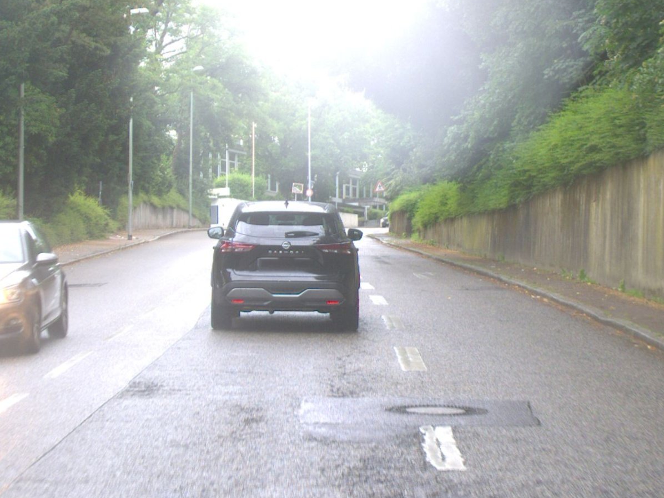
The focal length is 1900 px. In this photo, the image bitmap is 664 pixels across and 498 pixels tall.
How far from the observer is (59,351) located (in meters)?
20.0

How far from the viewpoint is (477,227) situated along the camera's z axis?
65.2 meters

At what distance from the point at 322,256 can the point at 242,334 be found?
132 cm

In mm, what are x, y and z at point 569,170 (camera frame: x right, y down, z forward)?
(4943, -1633, 39828)

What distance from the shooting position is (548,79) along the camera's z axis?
4738cm

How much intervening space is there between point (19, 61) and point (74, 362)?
97.4 ft

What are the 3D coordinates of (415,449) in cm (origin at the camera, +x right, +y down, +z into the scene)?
(53, 127, 1213)

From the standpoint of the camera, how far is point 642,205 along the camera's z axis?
32.5 metres

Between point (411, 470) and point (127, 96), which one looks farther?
point (127, 96)

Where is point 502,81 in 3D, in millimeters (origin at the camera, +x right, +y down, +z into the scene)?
(4775, -4678, 53624)

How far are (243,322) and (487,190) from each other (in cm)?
3627

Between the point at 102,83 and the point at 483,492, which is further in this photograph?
the point at 102,83

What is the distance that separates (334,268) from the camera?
22.4 m

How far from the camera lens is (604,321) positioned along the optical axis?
26.0 metres

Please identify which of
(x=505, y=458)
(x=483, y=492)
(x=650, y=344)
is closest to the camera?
(x=483, y=492)

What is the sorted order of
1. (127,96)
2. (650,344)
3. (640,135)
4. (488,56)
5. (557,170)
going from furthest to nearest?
(127,96)
(488,56)
(557,170)
(640,135)
(650,344)

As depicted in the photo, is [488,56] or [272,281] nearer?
[272,281]

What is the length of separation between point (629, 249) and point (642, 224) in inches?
47.6

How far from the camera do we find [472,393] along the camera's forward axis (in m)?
15.8

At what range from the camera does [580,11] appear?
41630 millimetres

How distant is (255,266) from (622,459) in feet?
36.2

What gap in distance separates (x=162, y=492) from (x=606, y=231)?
27421mm

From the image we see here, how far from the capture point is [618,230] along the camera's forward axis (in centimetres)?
3533
